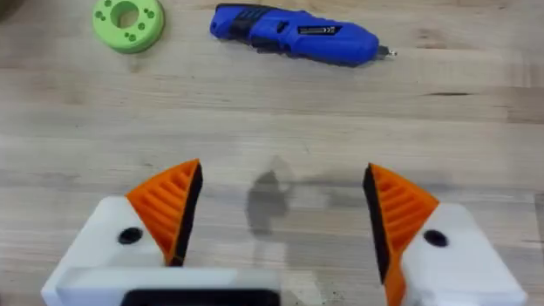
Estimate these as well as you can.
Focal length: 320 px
depth reading for the screwdriver seen at 294,35 (inches): 14.5
pixel 295,56 camera distance (inches): 16.2
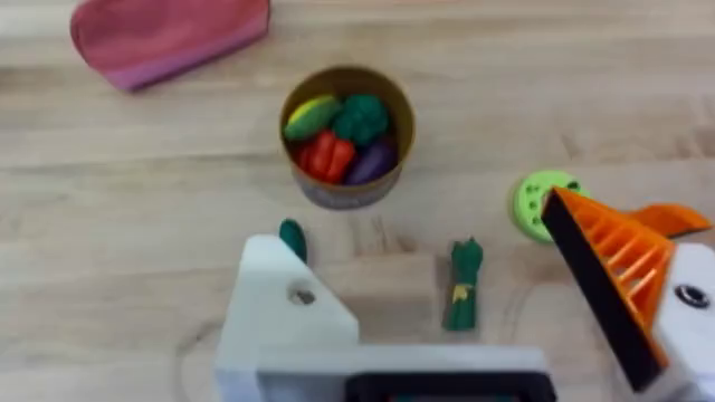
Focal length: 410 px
depth reading for pixel 75,126 (inches): 20.6
the bucket seen at 349,134 camera distance (inches): 18.0
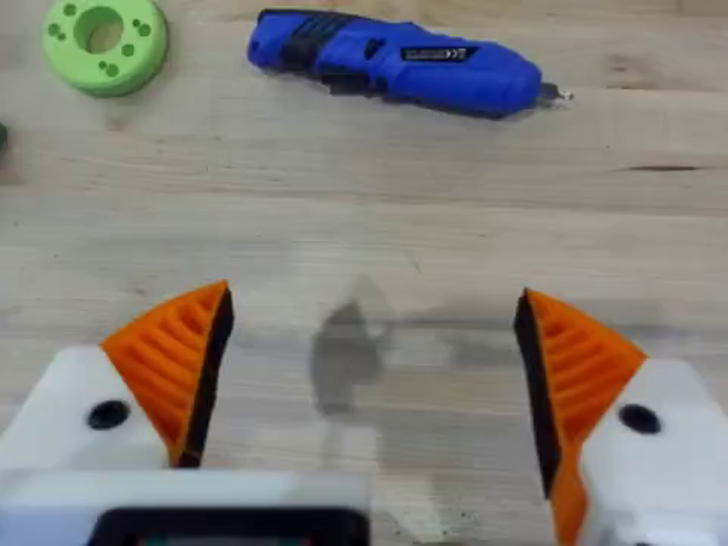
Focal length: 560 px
depth reading for the blue screwdriver seen at 389,61 (inches): 14.5
pixel 648,323 camera distance (inches): 15.2
